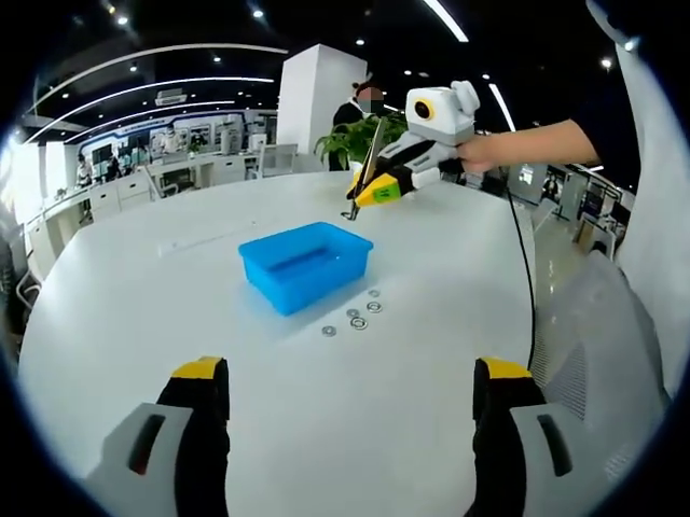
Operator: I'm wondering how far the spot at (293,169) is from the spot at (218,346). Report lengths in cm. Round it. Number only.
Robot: 267
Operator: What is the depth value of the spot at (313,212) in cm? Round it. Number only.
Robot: 61
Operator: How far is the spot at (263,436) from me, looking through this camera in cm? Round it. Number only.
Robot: 13
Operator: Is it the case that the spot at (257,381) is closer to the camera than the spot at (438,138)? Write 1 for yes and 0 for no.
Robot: 1
